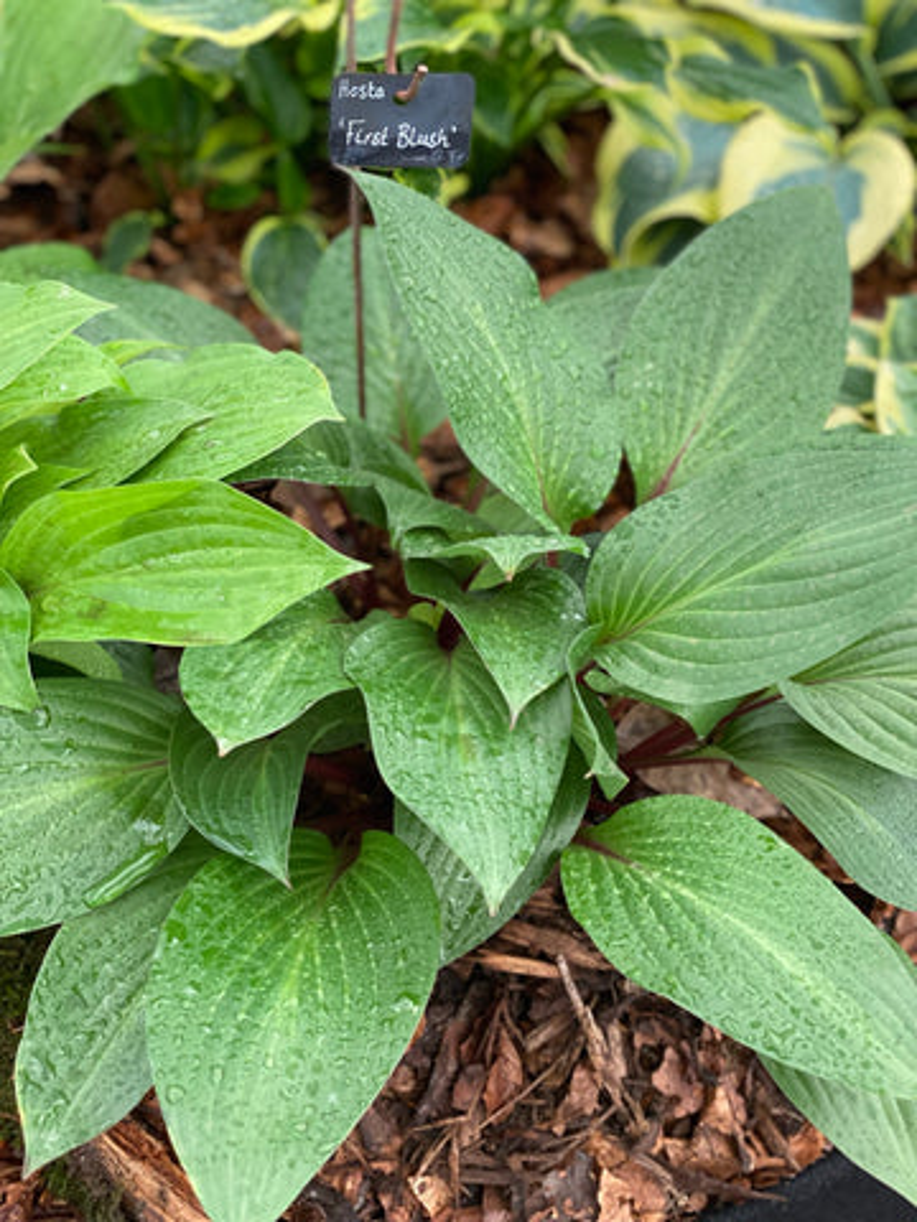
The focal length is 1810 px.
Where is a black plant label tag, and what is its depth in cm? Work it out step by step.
Location: (401, 120)
Opposite edges: (332, 123), (469, 118)
Size in pixels = √((469 − 332)² + (123 − 118)²) = 137 px
Real size ≈ 7.1 cm
Distance from the camera = focal length × real size ÷ size in pixels = 1810 × 7.1 ÷ 137 = 93.8 cm
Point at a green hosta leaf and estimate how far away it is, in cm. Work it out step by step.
Location: (500, 360)
Opposite edges: (383, 179), (592, 510)
Size in pixels = √((592 − 383)² + (510 − 179)²) = 391 px
Real size ≈ 19.9 cm
Distance from the camera = focal length × real size ÷ size in pixels = 1810 × 19.9 ÷ 391 = 92.1 cm
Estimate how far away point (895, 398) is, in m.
1.202
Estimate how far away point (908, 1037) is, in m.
0.809
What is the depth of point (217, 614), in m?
0.819
